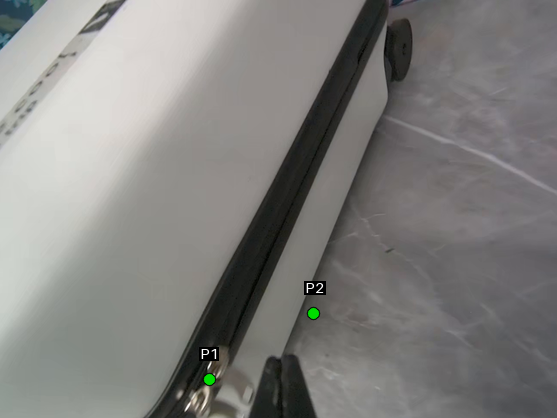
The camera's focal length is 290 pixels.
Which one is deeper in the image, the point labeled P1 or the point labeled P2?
That's the point labeled P2.
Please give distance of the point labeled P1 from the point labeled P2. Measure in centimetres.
approx 14.5 cm
